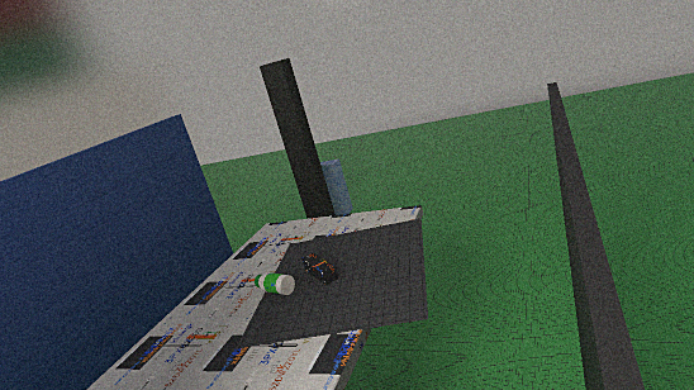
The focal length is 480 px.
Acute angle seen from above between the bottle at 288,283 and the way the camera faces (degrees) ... 49°
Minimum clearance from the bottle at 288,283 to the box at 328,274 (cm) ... 4.8cm
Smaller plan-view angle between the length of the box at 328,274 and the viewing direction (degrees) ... 24°
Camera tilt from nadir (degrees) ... 72°
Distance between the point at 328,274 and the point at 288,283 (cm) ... 8.9cm
